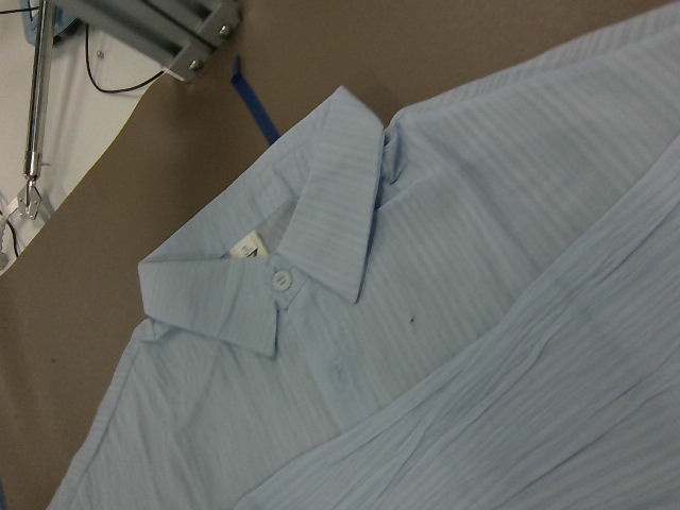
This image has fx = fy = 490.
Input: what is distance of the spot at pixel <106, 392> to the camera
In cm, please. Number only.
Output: 38.2
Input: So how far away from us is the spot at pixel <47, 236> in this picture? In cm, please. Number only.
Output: 44.6
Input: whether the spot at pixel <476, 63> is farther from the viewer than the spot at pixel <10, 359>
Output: no
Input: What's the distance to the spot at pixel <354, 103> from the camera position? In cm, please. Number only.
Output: 29.1
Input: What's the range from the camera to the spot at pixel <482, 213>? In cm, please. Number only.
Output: 25.3
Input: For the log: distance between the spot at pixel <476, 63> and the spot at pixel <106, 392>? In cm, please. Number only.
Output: 35.2
